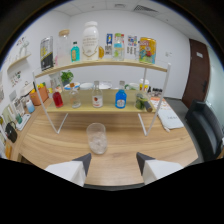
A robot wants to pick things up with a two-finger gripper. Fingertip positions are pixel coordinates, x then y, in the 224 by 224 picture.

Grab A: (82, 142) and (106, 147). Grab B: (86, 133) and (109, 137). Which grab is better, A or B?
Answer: B

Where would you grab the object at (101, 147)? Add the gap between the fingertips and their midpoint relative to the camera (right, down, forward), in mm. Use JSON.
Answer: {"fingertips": [[85, 136], [108, 133]], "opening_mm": 82, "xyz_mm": [-52, 76, 288]}

